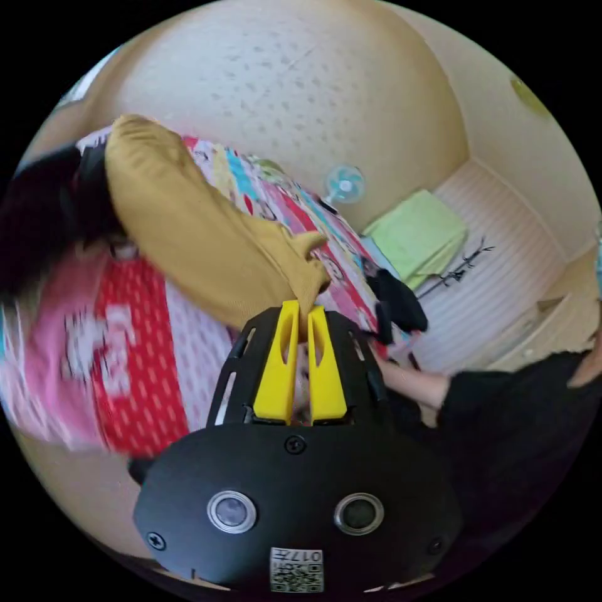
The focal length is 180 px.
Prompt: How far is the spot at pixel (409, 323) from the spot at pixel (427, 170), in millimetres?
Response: 2214

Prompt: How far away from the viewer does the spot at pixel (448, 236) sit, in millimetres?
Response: 1561

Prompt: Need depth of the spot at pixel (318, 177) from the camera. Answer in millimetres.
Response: 1388

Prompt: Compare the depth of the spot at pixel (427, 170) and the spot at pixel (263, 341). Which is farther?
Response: spot at pixel (427, 170)

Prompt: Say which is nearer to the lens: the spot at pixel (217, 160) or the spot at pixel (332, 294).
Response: spot at pixel (332, 294)

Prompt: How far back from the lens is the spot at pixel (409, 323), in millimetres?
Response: 749

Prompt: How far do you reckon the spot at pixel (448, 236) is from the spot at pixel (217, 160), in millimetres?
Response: 2303

